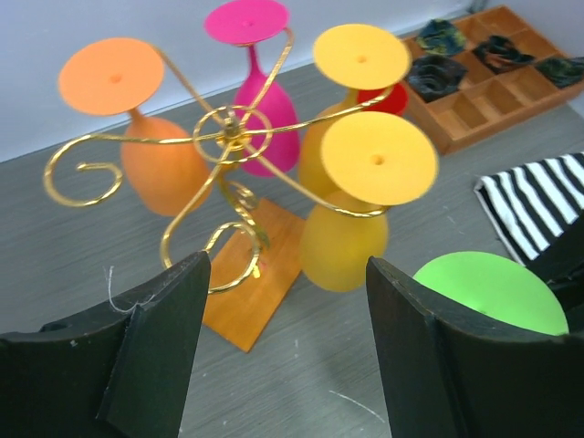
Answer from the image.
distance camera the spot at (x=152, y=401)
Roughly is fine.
Close to 9 cm.

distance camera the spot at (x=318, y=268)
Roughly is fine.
Close to 33 cm.

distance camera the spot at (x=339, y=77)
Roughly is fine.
Close to 27 cm.

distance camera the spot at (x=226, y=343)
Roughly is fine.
Close to 50 cm.

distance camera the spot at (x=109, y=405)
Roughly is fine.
Close to 7 cm.

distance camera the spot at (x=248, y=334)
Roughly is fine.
Close to 49 cm.

